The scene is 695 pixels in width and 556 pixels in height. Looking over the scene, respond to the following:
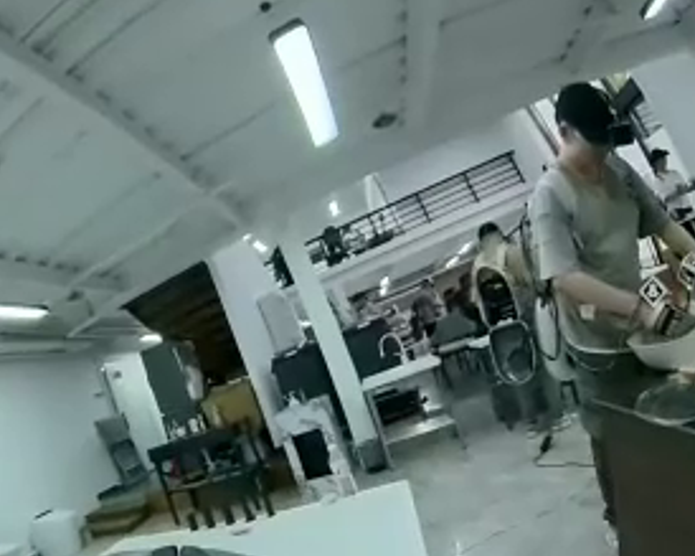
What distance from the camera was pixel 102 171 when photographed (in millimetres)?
2266

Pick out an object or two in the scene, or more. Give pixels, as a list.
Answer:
- person (610, 283)

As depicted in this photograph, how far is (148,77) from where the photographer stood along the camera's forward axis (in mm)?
1876

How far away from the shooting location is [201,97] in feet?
7.394

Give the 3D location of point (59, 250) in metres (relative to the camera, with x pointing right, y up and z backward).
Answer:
(-2.408, 0.359, -2.708)

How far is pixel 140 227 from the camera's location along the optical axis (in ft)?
10.363

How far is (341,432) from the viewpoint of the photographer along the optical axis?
3494 millimetres

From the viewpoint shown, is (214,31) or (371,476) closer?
(214,31)

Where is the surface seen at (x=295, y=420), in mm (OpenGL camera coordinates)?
(-394, -1206, -3165)

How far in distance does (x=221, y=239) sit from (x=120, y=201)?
4.502ft

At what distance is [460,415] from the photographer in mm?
3660

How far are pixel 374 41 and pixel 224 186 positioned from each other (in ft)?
4.953

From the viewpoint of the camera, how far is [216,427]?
3410 mm

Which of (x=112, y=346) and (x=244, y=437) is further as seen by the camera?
(x=112, y=346)

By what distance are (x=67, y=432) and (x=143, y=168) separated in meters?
3.608

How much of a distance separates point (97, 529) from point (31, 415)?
64.62 inches

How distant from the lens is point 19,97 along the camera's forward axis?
1.406 meters

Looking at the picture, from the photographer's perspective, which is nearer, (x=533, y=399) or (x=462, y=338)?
(x=533, y=399)
